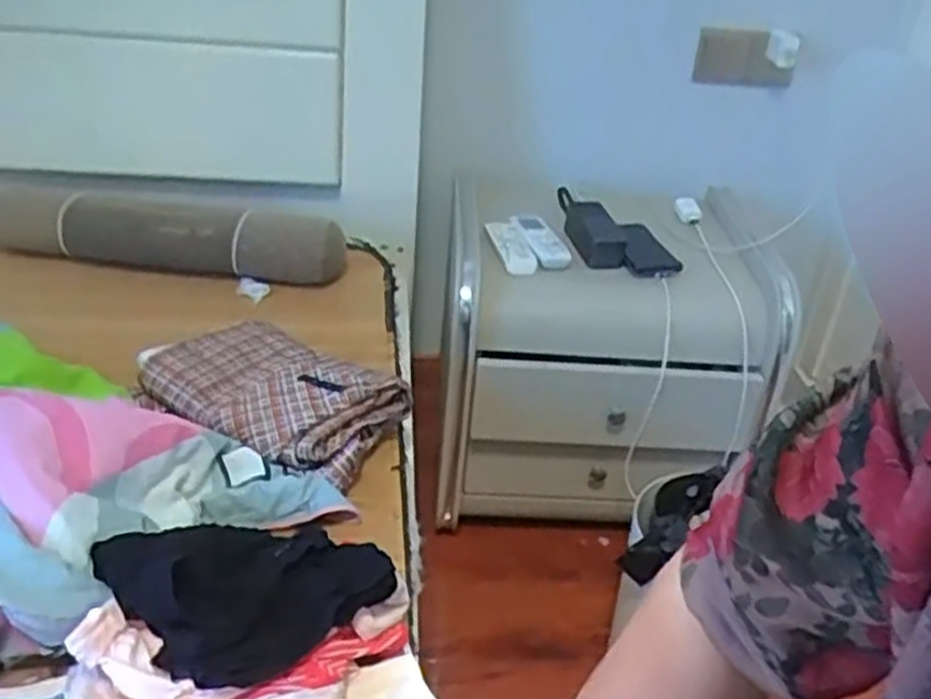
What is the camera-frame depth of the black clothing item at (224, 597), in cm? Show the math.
Edge pixels: (95, 576), (397, 576)
Actual size across the line of sight ≈ 22.9 cm
Apparent size = 397 - 95 = 302 px
Focal length ≈ 850 px
Distance from the camera = focal length · actual size / apparent size = 850 · 22.9 / 302 = 64.5 cm
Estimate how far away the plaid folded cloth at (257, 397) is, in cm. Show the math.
Edge pixels: (141, 351), (373, 449)
Actual size across the line of sight ≈ 26.6 cm
Apparent size = √((373 - 141)² + (449 - 351)²) = 252 px
Distance from the camera = focal length · actual size / apparent size = 850 · 26.6 / 252 = 89.7 cm
